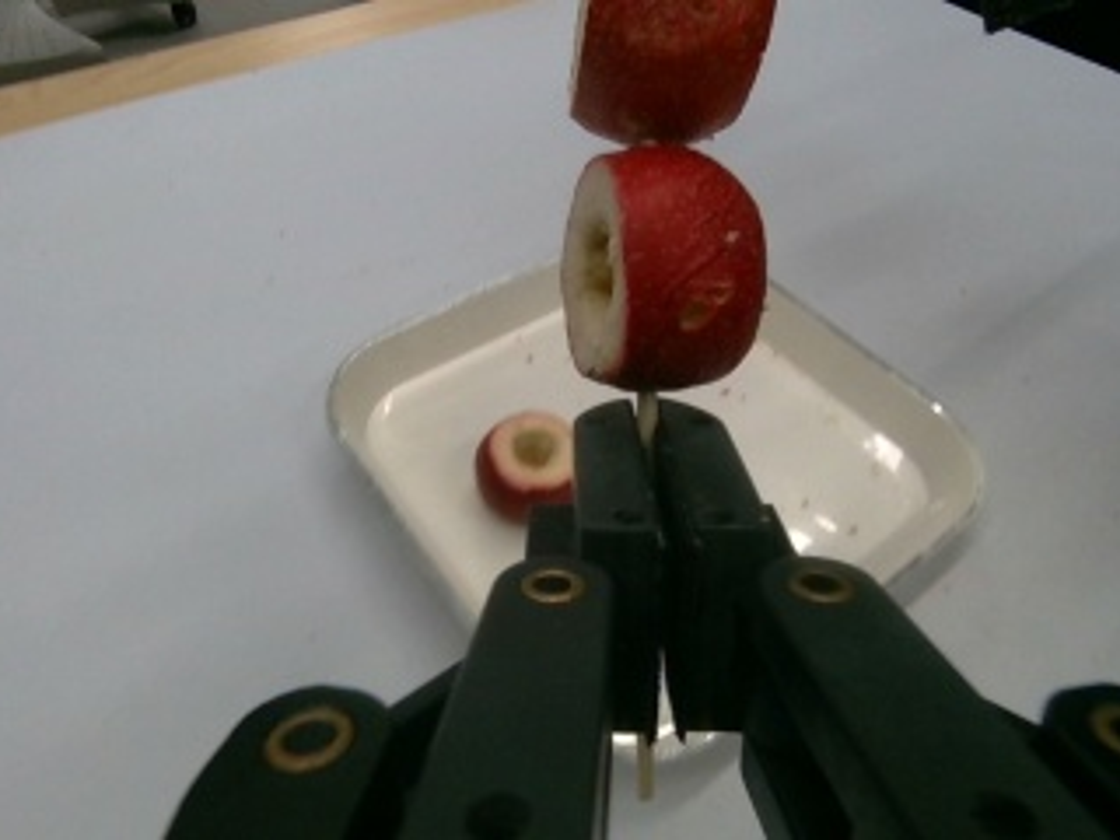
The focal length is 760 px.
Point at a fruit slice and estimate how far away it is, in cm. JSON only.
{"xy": [663, 239], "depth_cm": 6.9}
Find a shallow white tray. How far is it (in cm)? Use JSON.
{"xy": [859, 456], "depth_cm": 23.3}
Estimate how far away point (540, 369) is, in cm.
25.1
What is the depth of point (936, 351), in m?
0.27
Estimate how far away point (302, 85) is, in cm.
37.3
